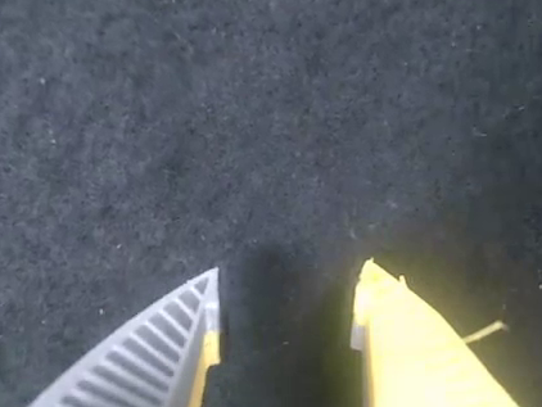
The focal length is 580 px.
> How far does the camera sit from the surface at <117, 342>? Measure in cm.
Approx. 10.5 cm
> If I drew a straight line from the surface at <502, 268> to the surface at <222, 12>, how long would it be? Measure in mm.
Approx. 92 mm
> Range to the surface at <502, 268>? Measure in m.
Approx. 0.145 m
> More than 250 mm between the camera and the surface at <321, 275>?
No
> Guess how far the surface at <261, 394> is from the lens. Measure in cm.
Approx. 14.5 cm
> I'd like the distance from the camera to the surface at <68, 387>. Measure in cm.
Approx. 9.3 cm
